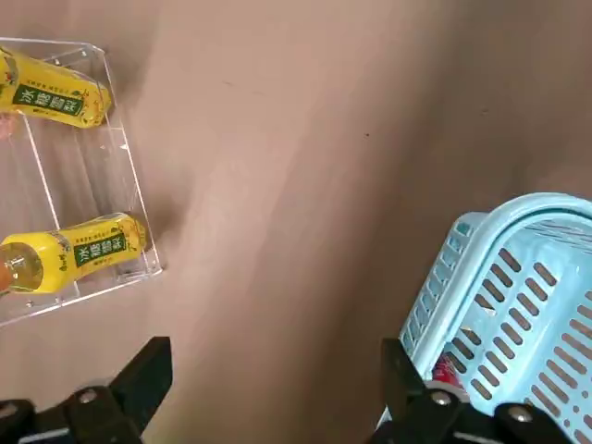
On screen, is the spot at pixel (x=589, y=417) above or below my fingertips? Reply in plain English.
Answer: In the image, the spot at pixel (x=589, y=417) is below the fingertips.
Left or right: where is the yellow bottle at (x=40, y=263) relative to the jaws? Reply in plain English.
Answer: The lateral correction needed for the yellow bottle at (x=40, y=263) is to the left.
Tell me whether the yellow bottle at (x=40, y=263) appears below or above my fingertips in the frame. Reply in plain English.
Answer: The yellow bottle at (x=40, y=263) appears above the fingertips in the frame.
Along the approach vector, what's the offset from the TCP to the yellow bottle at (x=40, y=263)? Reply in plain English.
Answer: The yellow bottle at (x=40, y=263) lies ahead of the gripper tips, along the gripper axis, by 0.17 metres.
